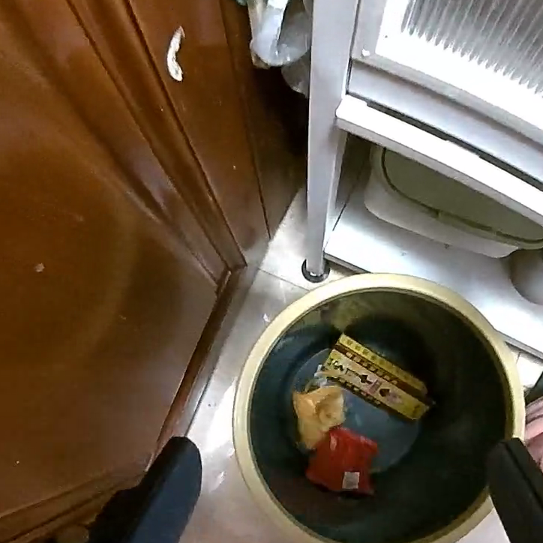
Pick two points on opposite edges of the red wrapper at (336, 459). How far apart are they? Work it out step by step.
True span ~ 7.7 cm
Edges: (310, 455), (372, 465)
Span in pixels = sqrt((372 - 310)**2 + (465 - 455)**2) = 63 px
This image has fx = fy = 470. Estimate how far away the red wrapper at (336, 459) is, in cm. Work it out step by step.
Depth = focal length * true span / span in pixels = 470 * 7.7 / 63 = 57.4 cm
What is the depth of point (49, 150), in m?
0.13
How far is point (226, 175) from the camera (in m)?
0.31
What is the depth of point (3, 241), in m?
0.13
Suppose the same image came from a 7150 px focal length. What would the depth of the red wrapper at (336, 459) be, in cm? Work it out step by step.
Depth = focal length * true span / span in pixels = 7150 * 7.7 / 63 = 873.9 cm
